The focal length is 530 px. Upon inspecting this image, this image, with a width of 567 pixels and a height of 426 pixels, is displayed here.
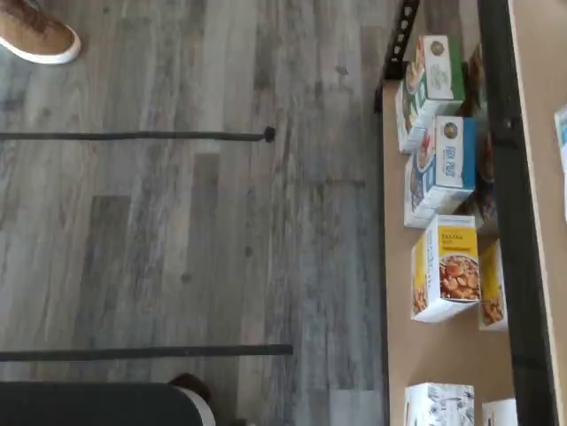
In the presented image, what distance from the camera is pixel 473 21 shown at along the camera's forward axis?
1.289 m

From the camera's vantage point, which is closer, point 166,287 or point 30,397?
point 30,397

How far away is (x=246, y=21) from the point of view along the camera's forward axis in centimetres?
130.5

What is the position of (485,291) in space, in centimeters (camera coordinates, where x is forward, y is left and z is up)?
(93.2, -33.7, -11.9)

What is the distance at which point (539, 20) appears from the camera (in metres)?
0.395

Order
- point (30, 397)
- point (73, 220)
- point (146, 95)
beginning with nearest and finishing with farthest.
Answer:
1. point (30, 397)
2. point (73, 220)
3. point (146, 95)

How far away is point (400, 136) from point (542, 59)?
690 mm

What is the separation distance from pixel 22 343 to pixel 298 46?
34.47 inches

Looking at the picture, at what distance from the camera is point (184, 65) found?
126.4cm

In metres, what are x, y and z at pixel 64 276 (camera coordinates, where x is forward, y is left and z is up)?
(1.089, 0.460, -0.109)

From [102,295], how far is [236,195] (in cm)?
33.7

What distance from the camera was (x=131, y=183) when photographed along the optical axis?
1160 millimetres

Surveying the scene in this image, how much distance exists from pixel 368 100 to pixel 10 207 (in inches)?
31.99

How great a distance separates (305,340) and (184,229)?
1.115 ft

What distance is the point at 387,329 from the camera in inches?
38.04

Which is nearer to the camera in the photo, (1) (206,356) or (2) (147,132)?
(1) (206,356)

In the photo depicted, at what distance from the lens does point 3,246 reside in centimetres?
111.3

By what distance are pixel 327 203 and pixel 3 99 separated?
30.87 inches

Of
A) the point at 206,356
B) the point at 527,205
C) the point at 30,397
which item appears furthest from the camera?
the point at 206,356

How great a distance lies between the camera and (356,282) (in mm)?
1071

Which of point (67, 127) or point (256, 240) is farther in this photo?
point (67, 127)

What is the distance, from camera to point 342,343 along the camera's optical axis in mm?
1031

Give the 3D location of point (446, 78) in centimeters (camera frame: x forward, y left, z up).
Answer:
(88.7, -25.6, 23.8)
